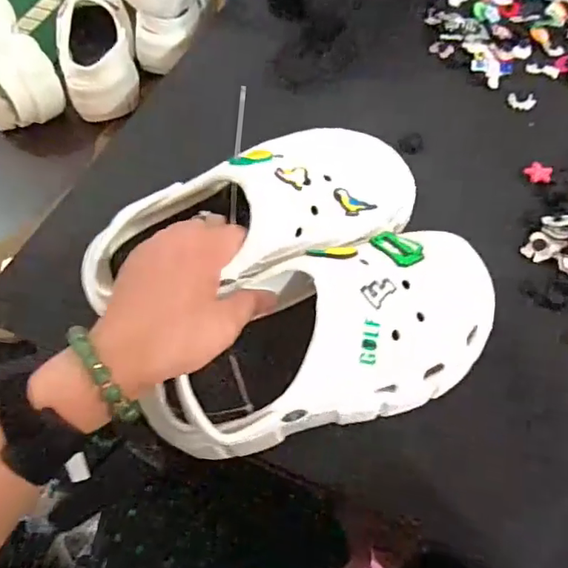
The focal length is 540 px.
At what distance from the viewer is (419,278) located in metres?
0.369

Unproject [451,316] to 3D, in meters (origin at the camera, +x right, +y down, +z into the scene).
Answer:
(0.107, 0.021, 0.363)

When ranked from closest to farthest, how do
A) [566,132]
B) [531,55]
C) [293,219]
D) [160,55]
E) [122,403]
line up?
[122,403], [293,219], [566,132], [531,55], [160,55]

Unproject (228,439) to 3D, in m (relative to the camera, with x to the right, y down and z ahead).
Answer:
(-0.035, 0.093, 0.325)

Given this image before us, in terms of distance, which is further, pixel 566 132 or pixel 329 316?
pixel 566 132

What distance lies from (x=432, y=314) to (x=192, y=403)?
6.46 inches

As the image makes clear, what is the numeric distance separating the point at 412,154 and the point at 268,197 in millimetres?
297

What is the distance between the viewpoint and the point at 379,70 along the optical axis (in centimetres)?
65.2

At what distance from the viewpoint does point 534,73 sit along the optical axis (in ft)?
2.100

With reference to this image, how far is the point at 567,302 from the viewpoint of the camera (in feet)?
1.597

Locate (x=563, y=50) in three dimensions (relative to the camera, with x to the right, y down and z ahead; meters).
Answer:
(0.319, -0.270, 0.658)

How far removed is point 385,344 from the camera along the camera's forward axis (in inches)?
13.61

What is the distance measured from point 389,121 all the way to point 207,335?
0.396 m

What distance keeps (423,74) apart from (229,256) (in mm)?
428

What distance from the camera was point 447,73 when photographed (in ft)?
2.120

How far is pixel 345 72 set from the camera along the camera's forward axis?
0.647m

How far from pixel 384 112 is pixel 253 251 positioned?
349 millimetres

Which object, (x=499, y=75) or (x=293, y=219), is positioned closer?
(x=293, y=219)

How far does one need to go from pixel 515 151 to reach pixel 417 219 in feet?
0.442

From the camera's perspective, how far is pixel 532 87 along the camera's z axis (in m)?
0.629

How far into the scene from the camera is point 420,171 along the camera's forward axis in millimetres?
585

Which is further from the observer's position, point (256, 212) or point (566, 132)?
point (566, 132)

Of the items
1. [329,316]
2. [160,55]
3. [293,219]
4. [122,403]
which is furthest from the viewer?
[160,55]
